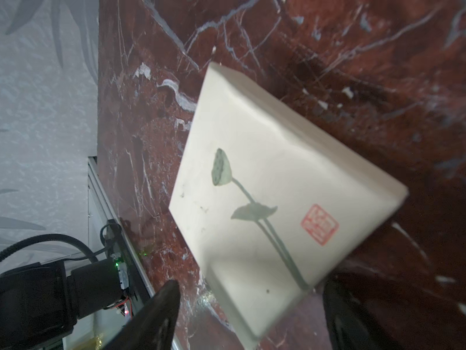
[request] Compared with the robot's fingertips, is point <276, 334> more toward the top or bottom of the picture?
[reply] bottom
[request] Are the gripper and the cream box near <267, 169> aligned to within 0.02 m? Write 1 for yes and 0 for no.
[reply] 0
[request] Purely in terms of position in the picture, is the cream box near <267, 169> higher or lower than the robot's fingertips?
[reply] higher
